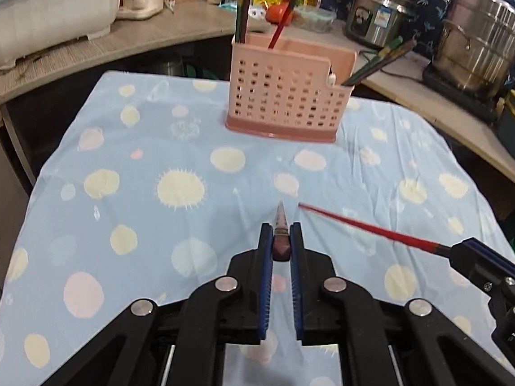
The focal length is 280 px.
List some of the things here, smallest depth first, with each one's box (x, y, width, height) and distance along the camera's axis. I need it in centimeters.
pink plastic basket: [226, 34, 130, 108]; 39.6 cm
clear plastic container: [292, 5, 44, 28]; 89.4 cm

